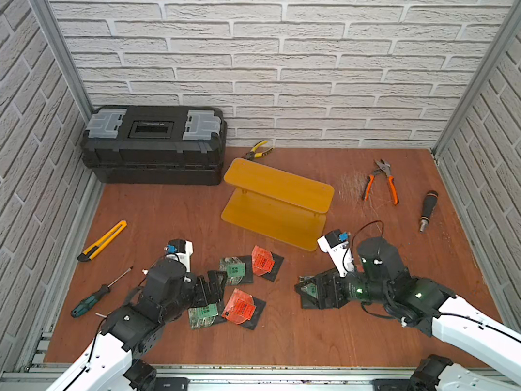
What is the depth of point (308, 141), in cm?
125.1
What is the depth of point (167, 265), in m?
0.645
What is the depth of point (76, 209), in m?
1.098
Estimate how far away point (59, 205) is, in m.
0.997
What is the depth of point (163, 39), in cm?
96.6
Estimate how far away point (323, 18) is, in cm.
91.9
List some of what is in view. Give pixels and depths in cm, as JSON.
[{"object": "red tea bag", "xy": [263, 259], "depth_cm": 96.3}, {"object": "black orange screwdriver handle", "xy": [430, 200], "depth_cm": 107.8}, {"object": "yellow utility knife", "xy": [89, 253], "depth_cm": 95.5}, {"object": "green handled screwdriver", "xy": [84, 305], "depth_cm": 85.9}, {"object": "yellow handled pliers", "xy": [252, 154], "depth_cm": 121.2}, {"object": "yellow two-tier wooden shelf", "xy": [268, 201], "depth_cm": 94.2}]
